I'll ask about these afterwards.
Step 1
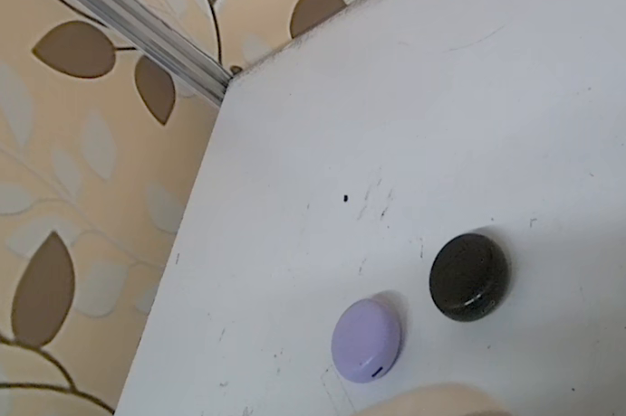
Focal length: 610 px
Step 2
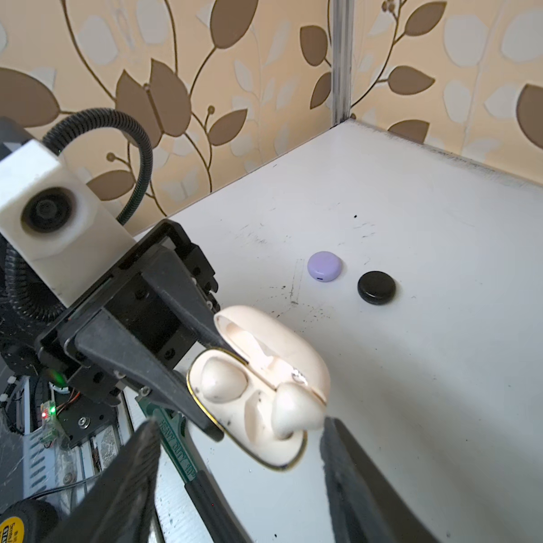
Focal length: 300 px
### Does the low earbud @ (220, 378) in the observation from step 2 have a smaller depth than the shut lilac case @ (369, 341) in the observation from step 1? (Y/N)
Y.

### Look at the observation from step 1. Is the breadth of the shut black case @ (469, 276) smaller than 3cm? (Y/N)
N.

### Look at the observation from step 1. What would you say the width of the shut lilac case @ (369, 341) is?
5.0cm.

